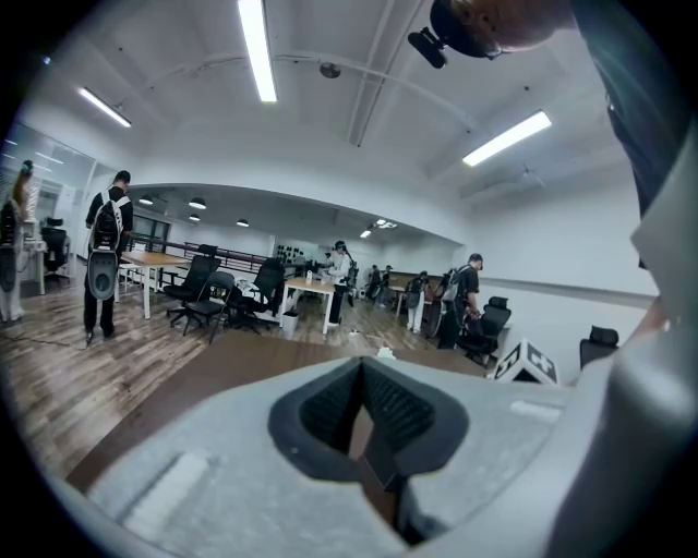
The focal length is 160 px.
How much distance separates the camera from the spot at x=421, y=133?
Options: 3.7 metres | 2.1 metres
Answer:
2.1 metres
Between the spot at x=450, y=143 and the spot at x=396, y=183, which is nearer the lens?
Options: the spot at x=450, y=143 | the spot at x=396, y=183
Answer:
the spot at x=450, y=143
What depth would a depth sensor at the camera report for the spot at x=328, y=179?
Options: 1.3 metres | 1.8 metres | 3.8 metres | 2.6 metres
Answer:
2.6 metres
What is the Euclidean distance between the spot at x=450, y=143 and the spot at x=433, y=178?
Options: 0.8 metres | 0.5 metres | 1.3 metres | 0.3 metres
Answer:
0.8 metres
Let me know the depth of the spot at x=446, y=267.
Options: 4.0 metres | 7.9 metres | 2.0 metres
Answer:
4.0 metres
